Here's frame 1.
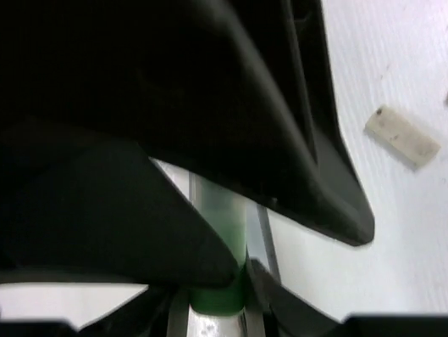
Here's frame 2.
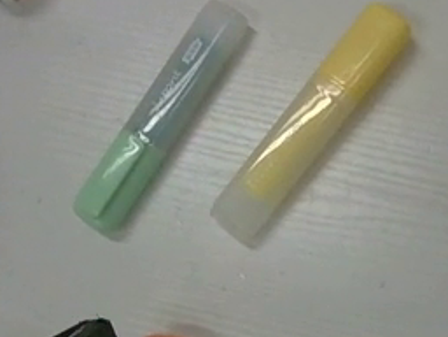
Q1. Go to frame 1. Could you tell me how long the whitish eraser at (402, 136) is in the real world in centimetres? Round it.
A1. 6 centimeters

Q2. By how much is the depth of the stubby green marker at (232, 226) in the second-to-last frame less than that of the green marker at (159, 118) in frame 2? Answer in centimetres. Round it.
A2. 17 centimeters

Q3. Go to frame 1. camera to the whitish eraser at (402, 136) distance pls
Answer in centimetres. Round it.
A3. 25 centimeters

